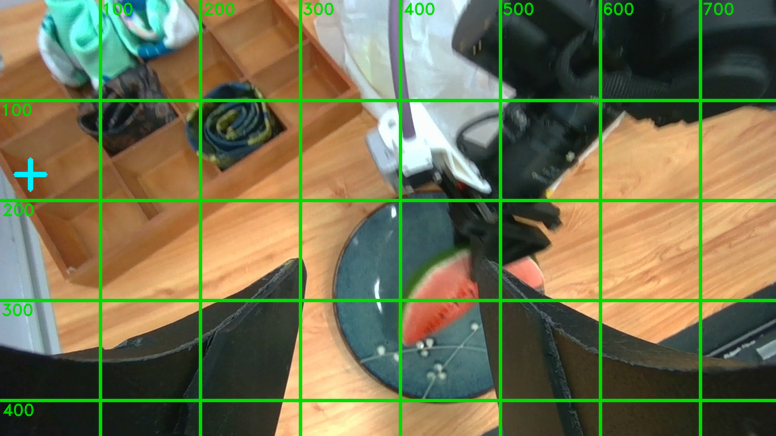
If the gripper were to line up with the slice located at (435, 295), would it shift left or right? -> Right for the slice located at (435, 295).
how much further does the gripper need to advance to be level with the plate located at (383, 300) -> Estimated 118 millimeters.
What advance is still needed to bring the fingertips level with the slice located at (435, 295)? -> Roughly 96 millimeters.
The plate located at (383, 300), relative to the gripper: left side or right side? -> Hmm, left.
